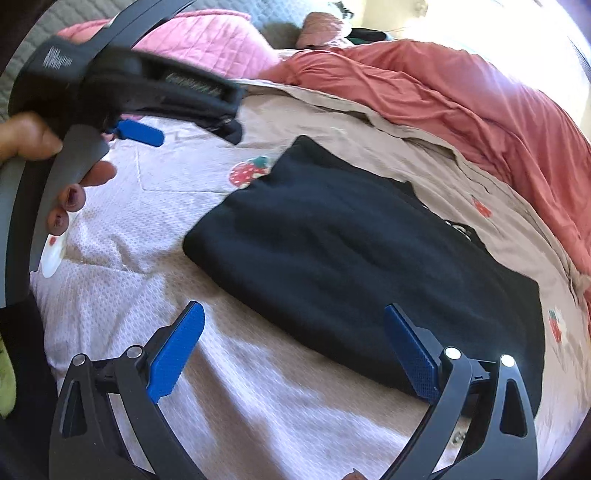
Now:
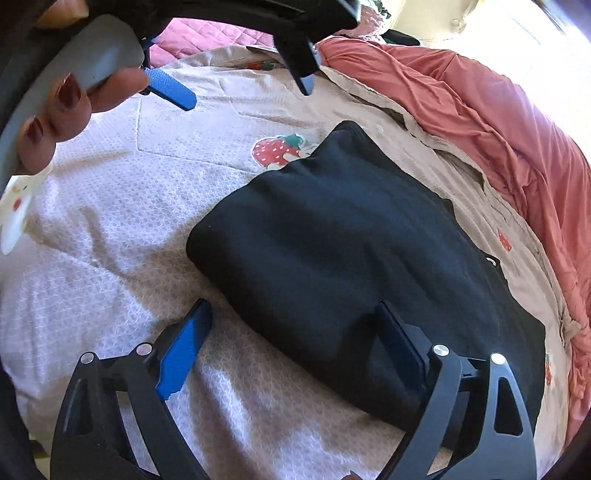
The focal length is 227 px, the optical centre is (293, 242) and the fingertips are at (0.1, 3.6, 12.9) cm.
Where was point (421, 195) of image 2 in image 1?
[369, 183]
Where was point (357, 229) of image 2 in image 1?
[305, 222]
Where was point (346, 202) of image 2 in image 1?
[294, 202]
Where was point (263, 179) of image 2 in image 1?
[232, 197]
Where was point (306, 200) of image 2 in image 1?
[262, 206]
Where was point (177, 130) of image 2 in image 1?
[170, 169]
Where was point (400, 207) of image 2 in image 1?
[343, 197]
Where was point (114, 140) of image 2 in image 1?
[123, 185]
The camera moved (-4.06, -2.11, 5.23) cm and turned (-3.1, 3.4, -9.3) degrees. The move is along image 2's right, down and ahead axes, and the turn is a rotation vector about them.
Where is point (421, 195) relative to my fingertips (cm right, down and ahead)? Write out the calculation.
Same point in image 1: (369, 183)
Lens distortion: too large to triangulate
Depth by eye ≈ 18.8 cm
Right of the camera ≈ 12.2 cm
Down from the camera ≈ -4.5 cm
From the fingertips = (right, down, depth) - fingertips = (12.2, -4.5, 18.8) - (0.1, 3.6, 12.9) = (12.1, -8.1, 5.9) cm
Between the fingers? no
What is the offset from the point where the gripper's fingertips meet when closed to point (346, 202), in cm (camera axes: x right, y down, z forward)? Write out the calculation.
Same point in image 1: (294, 202)
Lens distortion: small
Corrected for the turn = (294, 202) rotated by (3.1, -3.4, 9.3) degrees = (288, 189)
Parallax in x = 288 - 346 = -58 px
Pixels from centre = 288 - 293 = -5 px
Depth = (focal length · move right - pixels from centre · move ahead) / parallax = (227 · (-4.06) - (-5) · 5.23) / (-58) = (-921.62 - (-26.15)) / (-58) = -895.47 / (-58) = 15.4 cm
Right of the camera = (x - centre x) · depth / focal length = (346 - 293) · 15.4 / 227 = 3.6 cm
Down from the camera = (y - centre y) · depth / focal length = (202 - 242) · 15.4 / 227 = -2.7 cm
From the fingertips = (right, down, depth) - fingertips = (3.6, -2.7, 15.4) - (0.1, 3.6, 12.9) = (3.5, -6.3, 2.5) cm
Between the fingers? no
